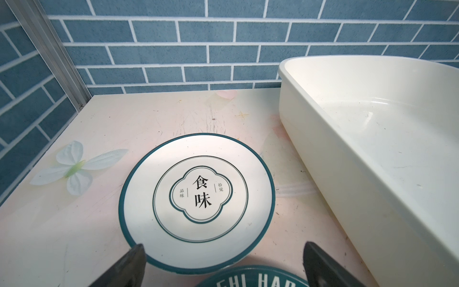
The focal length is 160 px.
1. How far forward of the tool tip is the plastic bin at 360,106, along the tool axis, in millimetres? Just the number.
285
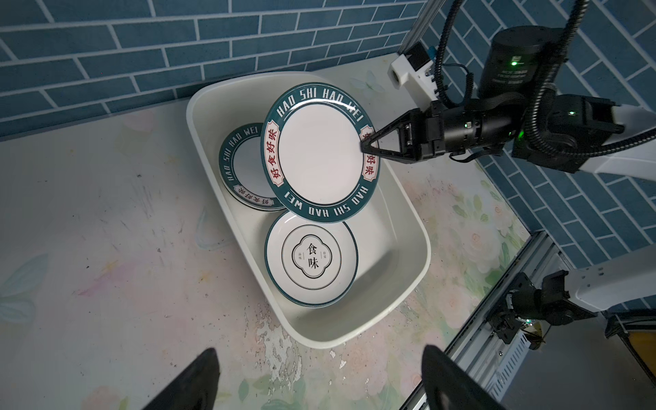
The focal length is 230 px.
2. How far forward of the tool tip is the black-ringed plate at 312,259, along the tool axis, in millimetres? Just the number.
301
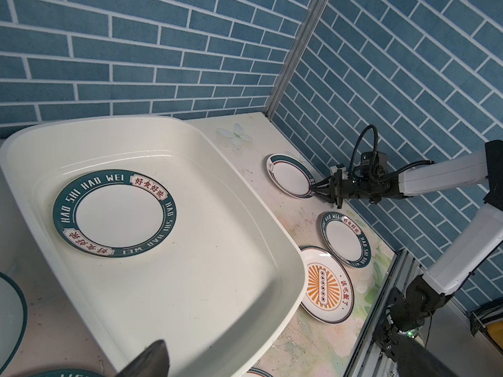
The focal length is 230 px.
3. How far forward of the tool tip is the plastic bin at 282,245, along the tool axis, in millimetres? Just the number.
343
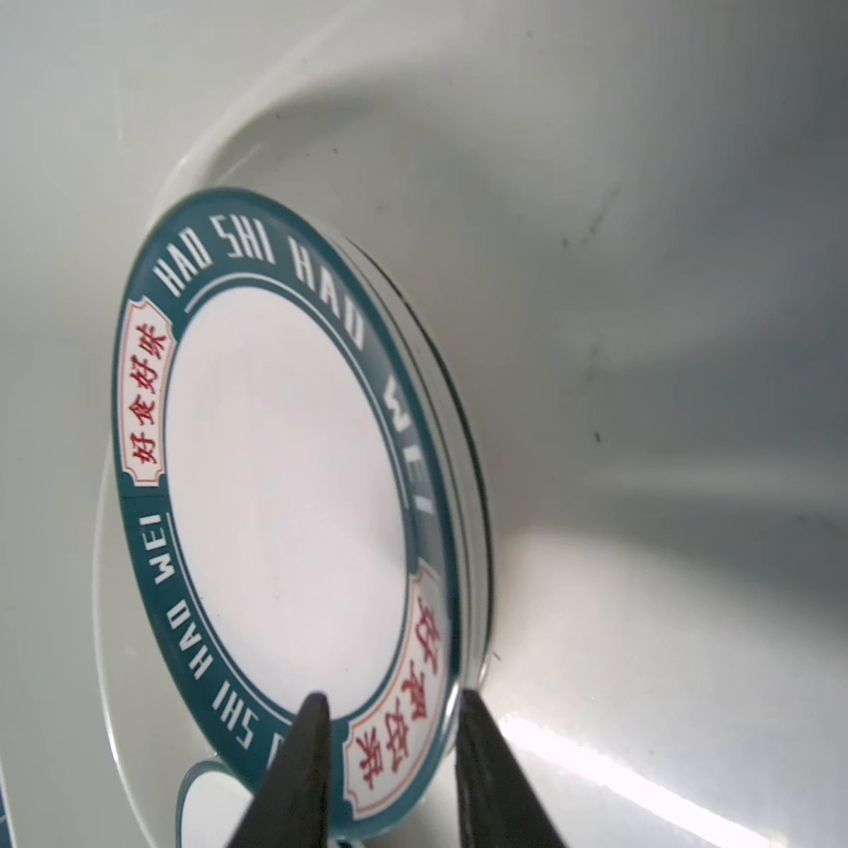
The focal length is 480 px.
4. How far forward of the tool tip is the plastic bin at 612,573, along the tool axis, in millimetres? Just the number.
22
